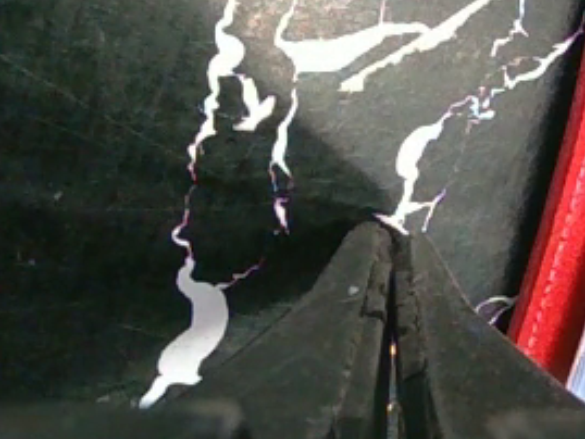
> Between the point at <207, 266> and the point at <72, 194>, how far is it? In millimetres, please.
24 millimetres.
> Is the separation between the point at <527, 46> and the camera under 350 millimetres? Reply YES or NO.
YES.
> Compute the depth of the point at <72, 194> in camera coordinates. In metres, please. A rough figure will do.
0.13 metres.
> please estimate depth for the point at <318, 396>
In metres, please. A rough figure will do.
0.08 metres.
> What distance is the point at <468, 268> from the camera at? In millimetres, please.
162 millimetres.
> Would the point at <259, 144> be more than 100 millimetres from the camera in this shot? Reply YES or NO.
YES.
